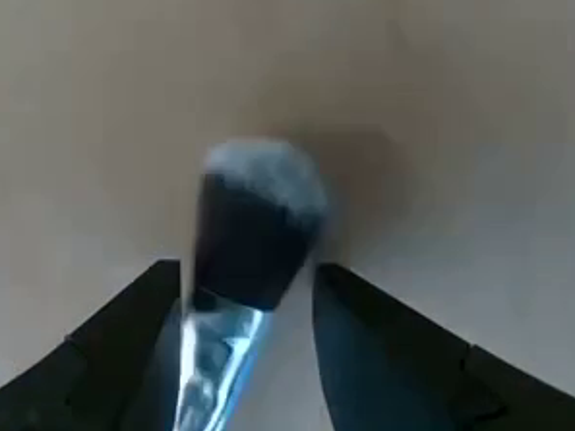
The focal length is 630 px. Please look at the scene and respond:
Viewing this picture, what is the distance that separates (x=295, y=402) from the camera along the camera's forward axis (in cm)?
12.8

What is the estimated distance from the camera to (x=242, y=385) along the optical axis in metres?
0.125

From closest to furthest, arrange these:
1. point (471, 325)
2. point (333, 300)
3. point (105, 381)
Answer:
1. point (105, 381)
2. point (333, 300)
3. point (471, 325)

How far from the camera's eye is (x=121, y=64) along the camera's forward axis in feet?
0.325

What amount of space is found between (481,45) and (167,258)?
63 millimetres

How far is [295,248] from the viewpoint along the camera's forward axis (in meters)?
0.112

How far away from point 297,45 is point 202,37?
15mm

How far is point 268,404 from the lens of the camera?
0.420ft

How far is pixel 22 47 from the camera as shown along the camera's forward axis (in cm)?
9.7

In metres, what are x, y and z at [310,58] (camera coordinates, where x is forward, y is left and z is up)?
(0.100, -0.003, 0.025)

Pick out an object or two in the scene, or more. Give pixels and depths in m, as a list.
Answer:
- silver ferrule (219,356): 0.119 m
- brush (242,221): 0.110 m

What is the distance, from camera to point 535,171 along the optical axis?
0.357 feet

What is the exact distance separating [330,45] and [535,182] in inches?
1.63

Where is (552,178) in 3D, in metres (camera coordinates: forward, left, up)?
(0.110, -0.043, 0.006)

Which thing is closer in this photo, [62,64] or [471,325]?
[62,64]

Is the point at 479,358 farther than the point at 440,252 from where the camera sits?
No

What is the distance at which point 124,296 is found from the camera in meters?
0.087

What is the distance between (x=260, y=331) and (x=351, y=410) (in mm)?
32
